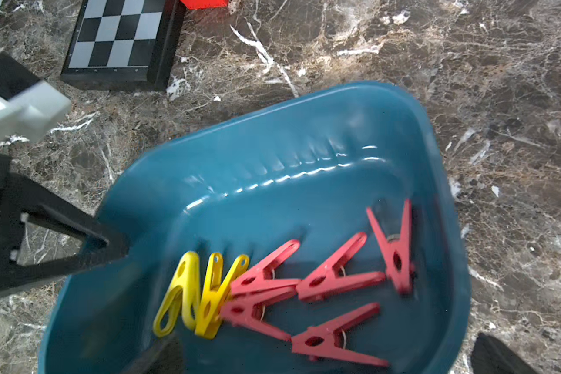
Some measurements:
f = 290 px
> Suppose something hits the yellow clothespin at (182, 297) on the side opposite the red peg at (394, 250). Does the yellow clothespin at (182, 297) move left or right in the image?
Right.
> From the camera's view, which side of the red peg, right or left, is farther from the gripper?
Right.
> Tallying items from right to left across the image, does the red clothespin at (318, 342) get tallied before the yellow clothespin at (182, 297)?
Yes.
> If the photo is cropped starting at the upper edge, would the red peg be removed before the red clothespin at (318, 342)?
Yes.
